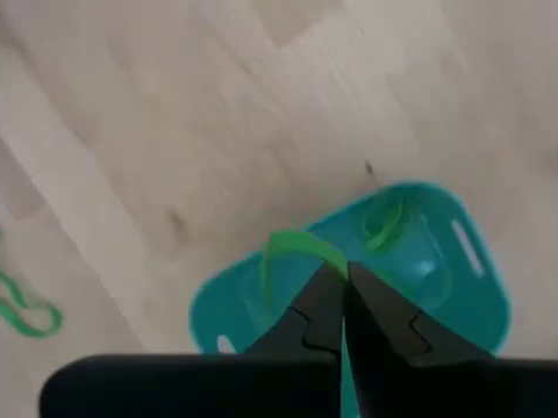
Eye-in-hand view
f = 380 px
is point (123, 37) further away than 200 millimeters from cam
Yes

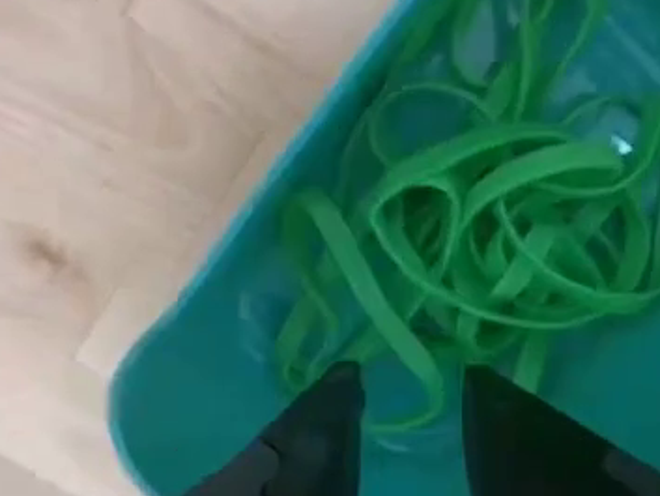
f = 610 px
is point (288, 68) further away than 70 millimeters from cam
Yes

